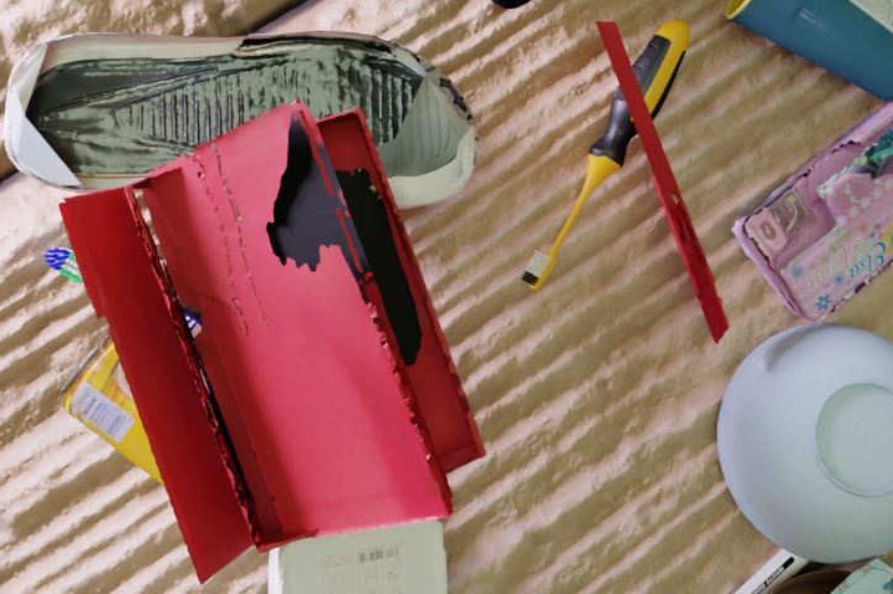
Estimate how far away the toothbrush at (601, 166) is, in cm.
73.0
